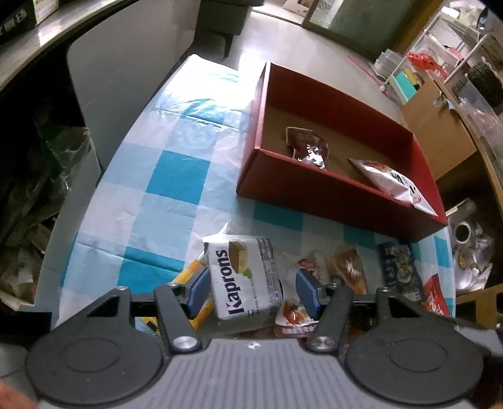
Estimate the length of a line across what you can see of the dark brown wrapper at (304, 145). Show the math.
Physical size ≈ 5.9 cm
Edges: (285, 139), (328, 154)
Size in pixels = sqrt((328 - 285)^2 + (154 - 139)^2) = 46 px
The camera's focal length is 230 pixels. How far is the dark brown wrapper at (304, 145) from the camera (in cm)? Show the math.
Distance from the camera = focal length * physical size / size in pixels = 230 * 5.9 / 46 = 29.5 cm
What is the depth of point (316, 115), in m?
0.33
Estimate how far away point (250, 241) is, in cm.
19.4
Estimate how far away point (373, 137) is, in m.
0.34
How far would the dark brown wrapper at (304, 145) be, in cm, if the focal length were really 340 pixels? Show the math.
Distance from the camera = focal length * physical size / size in pixels = 340 * 5.9 / 46 = 43.6 cm
